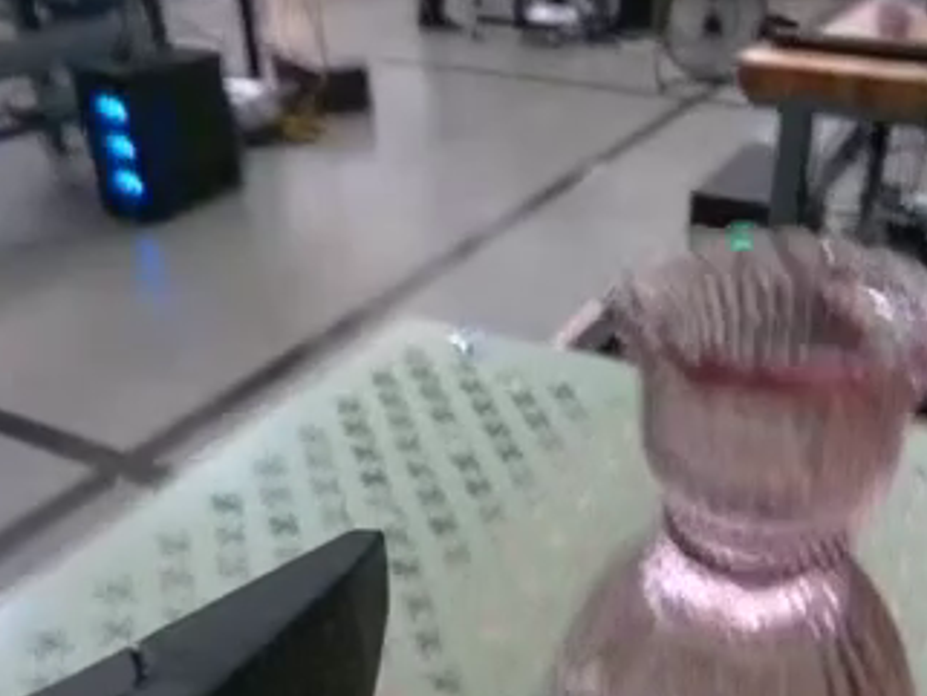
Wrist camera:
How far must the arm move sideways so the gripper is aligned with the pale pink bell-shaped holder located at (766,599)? right by 1.1 centimeters
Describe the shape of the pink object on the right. Narrow-waisted with a flared rim
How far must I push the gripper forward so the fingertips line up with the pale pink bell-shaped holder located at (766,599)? roughly 0.7 centimeters
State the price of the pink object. Can't tell from the photo
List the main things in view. A ribbed pink glass vessel, a pale green patterned surface, a black gripper finger, a black box with blue lights, a wooden-topped table and a grey floor with dark lines.
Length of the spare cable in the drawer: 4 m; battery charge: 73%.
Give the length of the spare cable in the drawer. The spare cable in the drawer is 4 m long.
